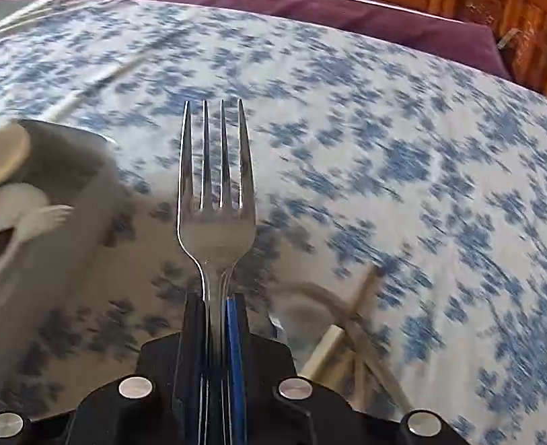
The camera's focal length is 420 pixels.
[request] Please tell me the depth of the metal fork at <217, 235> as seen from the camera. No need to be exact. Reply in plain English.
[reply] The estimated depth of the metal fork at <217, 235> from the camera is 14 cm.
[request] I need to know if the tray at <75, 223> is closer than 11 cm to the camera. Yes or no?
[reply] no
[request] Which is further into the scene, the spot at pixel <21, 194> or the spot at pixel <421, 95>? Reply in plain English.
[reply] Between the spot at pixel <421, 95> and the spot at pixel <21, 194>, the one that lies farther from the camera is the spot at pixel <421, 95>.
[request] The spot at pixel <507, 73> and the spot at pixel <264, 46>: which of them is farther from the lens? Reply in plain English.
[reply] Of the spot at pixel <507, 73> and the spot at pixel <264, 46>, the camera is farther from the spot at pixel <507, 73>.
[request] which one is more distant the spot at pixel <373, 411> or the spot at pixel <200, 61>
Reply in plain English.
[reply] Between the spot at pixel <373, 411> and the spot at pixel <200, 61>, the more distant from the lens is the spot at pixel <200, 61>.
